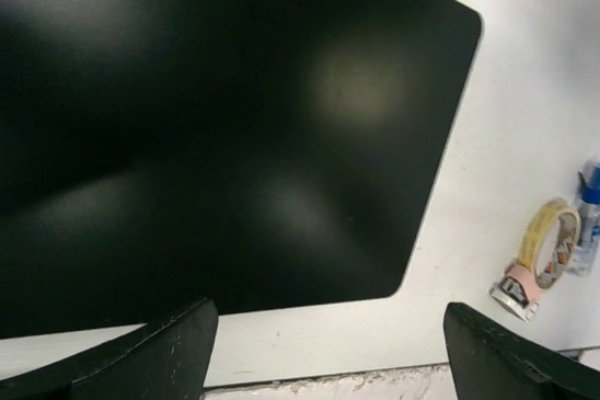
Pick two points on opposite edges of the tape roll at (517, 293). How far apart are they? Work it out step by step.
True size ≈ 12.1 cm
Edge pixels: (509, 311), (570, 207)
Size in the image = √((570 − 509)² + (311 − 207)²) = 121 px
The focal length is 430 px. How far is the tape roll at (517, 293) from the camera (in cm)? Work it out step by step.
Distance = focal length × true size ÷ size in the image = 430 × 12.1 ÷ 121 = 43.0 cm
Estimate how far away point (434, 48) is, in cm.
27.2
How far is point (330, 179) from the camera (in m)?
0.27
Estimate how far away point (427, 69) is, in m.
0.28
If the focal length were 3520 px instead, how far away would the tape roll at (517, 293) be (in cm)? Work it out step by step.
Distance = focal length × true size ÷ size in the image = 3520 × 12.1 ÷ 121 = 352.0 cm
